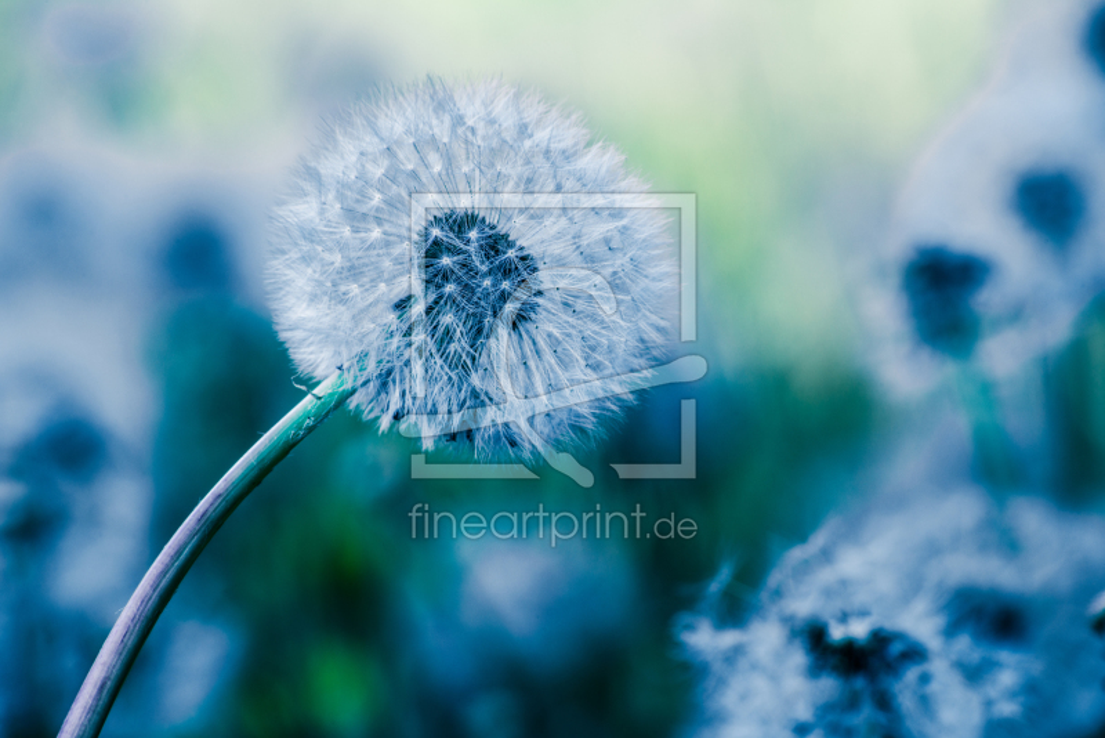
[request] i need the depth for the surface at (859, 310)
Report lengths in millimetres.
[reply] About 95 mm from the camera.
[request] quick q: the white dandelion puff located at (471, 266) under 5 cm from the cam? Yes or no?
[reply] No
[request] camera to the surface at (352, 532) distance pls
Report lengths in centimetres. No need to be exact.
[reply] About 10 cm.
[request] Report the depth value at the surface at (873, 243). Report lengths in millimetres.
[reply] About 95 mm.
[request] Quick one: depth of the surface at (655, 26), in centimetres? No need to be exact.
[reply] It's 9 cm away.
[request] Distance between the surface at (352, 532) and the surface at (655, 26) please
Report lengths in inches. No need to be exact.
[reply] Roughly 3 in in a straight line.
